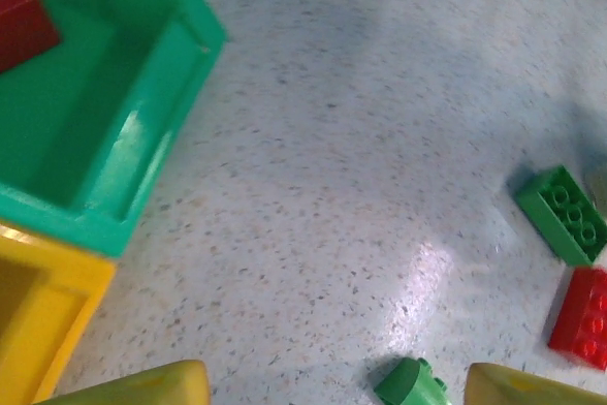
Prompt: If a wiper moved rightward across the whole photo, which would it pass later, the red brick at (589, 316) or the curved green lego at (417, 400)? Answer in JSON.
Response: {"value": "the red brick"}

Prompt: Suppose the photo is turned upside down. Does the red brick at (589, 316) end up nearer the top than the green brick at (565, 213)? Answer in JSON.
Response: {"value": "yes"}

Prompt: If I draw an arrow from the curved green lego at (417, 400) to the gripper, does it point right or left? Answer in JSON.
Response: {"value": "left"}

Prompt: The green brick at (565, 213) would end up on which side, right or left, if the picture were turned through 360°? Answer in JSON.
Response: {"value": "right"}

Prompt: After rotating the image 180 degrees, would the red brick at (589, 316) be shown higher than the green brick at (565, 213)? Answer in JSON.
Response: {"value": "yes"}

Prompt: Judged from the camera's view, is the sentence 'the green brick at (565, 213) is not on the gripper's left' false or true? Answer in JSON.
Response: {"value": "true"}

